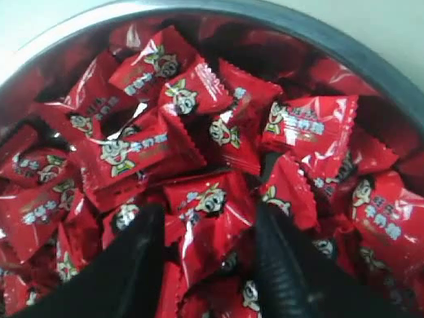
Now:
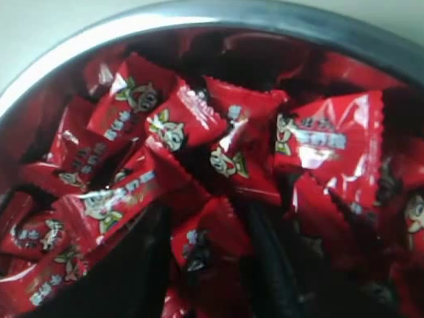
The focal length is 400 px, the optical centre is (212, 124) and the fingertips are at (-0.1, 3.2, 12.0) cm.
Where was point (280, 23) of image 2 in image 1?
[300, 29]
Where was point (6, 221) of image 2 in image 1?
[8, 149]
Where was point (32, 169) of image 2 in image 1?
[48, 107]
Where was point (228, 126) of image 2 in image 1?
[232, 103]
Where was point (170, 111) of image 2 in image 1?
[187, 81]
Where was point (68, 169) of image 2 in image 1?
[82, 113]
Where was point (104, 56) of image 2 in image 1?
[137, 25]
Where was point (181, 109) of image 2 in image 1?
[196, 81]
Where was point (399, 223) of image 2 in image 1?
[348, 199]
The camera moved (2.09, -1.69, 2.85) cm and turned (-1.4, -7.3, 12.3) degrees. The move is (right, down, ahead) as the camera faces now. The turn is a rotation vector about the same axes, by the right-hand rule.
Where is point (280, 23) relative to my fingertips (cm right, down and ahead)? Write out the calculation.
Same point in image 1: (300, 29)
Lens distortion: small
Corrected for the turn = (300, 29) rotated by (1.4, 7.3, -12.3) degrees = (331, -8)
Parallax in x = 331 - 280 = 51 px
Pixels from centre = 331 - 212 = 119 px
Depth = (focal length * move right - pixels from centre * move ahead) / parallax = (400 * 2.09 - 119 * 2.85) / 51 = (836 - 339.15) / 51 = 496.85 / 51 = 9.7 cm
Right of the camera = (x - centre x) * depth / focal length = (280 - 212) * 9.7 / 400 = 1.6 cm
Down from the camera = (y - centre y) * depth / focal length = (23 - 124) * 9.7 / 400 = -2.4 cm
Offset = (right, down, depth) - fingertips = (1.6, -2.4, 9.7) - (-0.1, 3.2, 12.0) = (1.7, -5.6, -2.3) cm
Between the fingers? no
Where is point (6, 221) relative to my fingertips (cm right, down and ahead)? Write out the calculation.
Same point in image 1: (8, 149)
Lens distortion: small
Corrected for the turn = (8, 149) rotated by (1.4, 7.3, -12.3) degrees = (77, 173)
Parallax in x = 77 - 6 = 71 px
Pixels from centre = 77 - 212 = -135 px
Depth = (focal length * move right - pixels from centre * move ahead) / parallax = (400 * 2.09 - (-135) * 2.85) / 71 = (836 - (-384.75)) / 71 = 1220.75 / 71 = 17.2 cm
Right of the camera ~ -8.7 cm
Down from the camera ~ 4.1 cm
Offset = (right, down, depth) - fingertips = (-8.7, 4.1, 17.2) - (-0.1, 3.2, 12.0) = (-8.6, 0.9, 5.2) cm
Between the fingers? no
